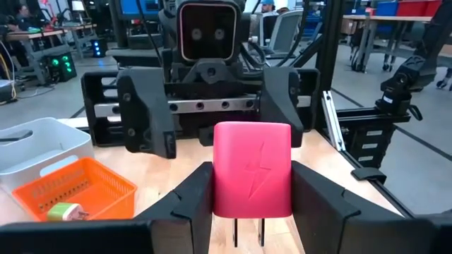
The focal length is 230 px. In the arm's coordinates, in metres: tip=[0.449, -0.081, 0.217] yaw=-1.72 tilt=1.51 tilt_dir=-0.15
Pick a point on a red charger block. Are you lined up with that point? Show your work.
Red charger block: pixel (251, 144)
Going straight down, the gripper lands at: (249, 169)
Gap right in the image ≈ 0.000 m
Gap up in the image ≈ -0.009 m, ignoring height (the point only appears above the landing spot because of the viewpoint)
Image right, in the arm's axes = (cos(yaw), sin(yaw)) = (cos(-1.72), sin(-1.72)) = (-0.149, -0.989)
Image up, in the arm's axes = (-sin(yaw), cos(yaw)) = (0.989, -0.149)
Move = gap right · image right + gap up · image up = 0.000 · (-0.149, -0.989) + (-0.009) · (0.989, -0.149) = (-0.009, 0.001) m
Goal = tip + move = (0.449, -0.081) + (-0.009, 0.001) = (0.440, -0.080) m
Length of the move = √((-0.009)² + 0.001²) = 0.009 m
Lined up (within 0.02 m)? 0.009 < 0.02, so yes
